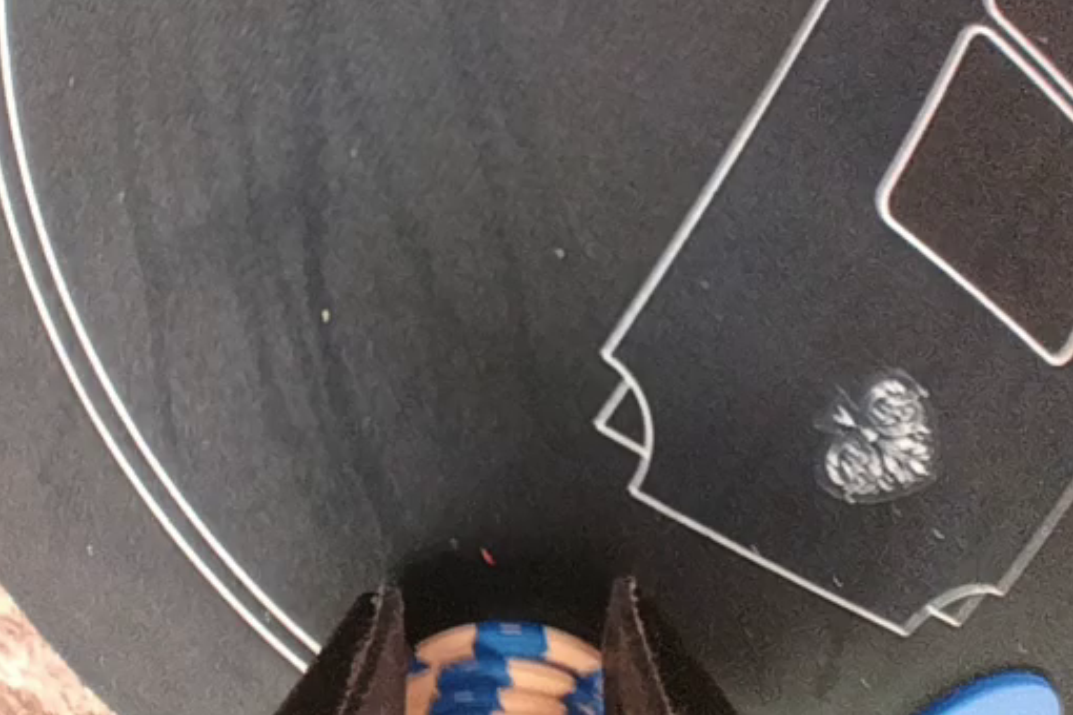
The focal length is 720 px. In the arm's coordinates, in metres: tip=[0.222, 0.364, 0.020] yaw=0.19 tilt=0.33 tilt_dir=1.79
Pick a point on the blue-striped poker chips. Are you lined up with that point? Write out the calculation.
Blue-striped poker chips: pixel (491, 695)
Going straight down, the gripper lands at: (505, 613)
Gap right in the image ≈ -0.002 m
Gap up in the image ≈ -0.010 m
Image right, in the arm's axes = (cos(yaw), sin(yaw)) = (cos(0.19), sin(0.19)) = (0.982, 0.189)
Image up, in the arm's axes = (-sin(yaw), cos(yaw)) = (-0.189, 0.982)
Move = gap right · image right + gap up · image up = -0.002 · (0.982, 0.189) + (-0.010) · (-0.189, 0.982) = (0.000, -0.010) m
Target = tip + move = (0.222, 0.364) + (0.000, -0.010) = (0.222, 0.354) m
Length of the move = √(0.000² + (-0.010)²) = 0.010 m
Lined up (within 0.02 m)? 0.010 < 0.02, so yes
